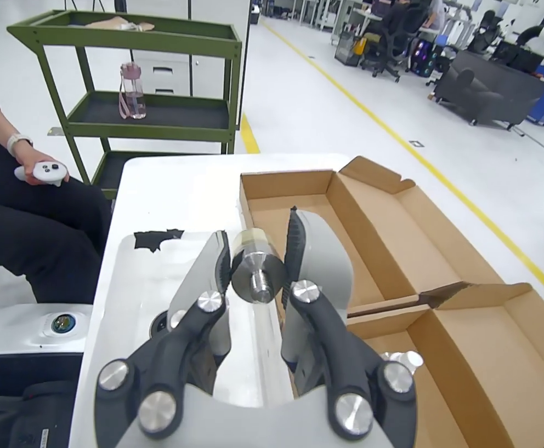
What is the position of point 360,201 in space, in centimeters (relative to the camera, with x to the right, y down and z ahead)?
(17.1, -4.5, 51.7)

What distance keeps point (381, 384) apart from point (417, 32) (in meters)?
5.047

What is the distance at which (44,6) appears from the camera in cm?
357.9

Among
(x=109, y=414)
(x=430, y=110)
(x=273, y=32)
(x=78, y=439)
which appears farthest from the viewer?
(x=273, y=32)

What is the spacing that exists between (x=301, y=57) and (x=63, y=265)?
4.187m

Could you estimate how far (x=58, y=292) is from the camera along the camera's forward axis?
603 millimetres

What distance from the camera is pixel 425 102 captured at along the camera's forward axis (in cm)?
334.3

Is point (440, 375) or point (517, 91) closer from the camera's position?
point (440, 375)

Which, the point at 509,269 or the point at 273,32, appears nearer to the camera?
the point at 509,269

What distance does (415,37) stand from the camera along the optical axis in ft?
12.633

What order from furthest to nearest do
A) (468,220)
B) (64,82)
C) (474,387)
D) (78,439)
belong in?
1. (64,82)
2. (468,220)
3. (474,387)
4. (78,439)

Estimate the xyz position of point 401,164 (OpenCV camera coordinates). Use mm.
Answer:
(1017, -472, 2063)

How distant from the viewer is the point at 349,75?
11.892 feet

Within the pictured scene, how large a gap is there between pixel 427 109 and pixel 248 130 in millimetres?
2423

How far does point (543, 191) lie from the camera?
86.00 inches

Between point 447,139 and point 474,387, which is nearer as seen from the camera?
point 474,387

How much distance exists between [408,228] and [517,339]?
26.3cm

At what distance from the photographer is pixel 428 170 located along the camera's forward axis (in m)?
2.072

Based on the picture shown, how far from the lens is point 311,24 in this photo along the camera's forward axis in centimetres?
524.6

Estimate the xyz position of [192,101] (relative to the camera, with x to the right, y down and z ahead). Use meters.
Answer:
(-0.390, -0.594, 1.268)

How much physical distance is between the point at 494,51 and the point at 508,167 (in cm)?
162.2

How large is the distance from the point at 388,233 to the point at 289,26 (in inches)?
245.08

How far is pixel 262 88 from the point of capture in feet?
8.976
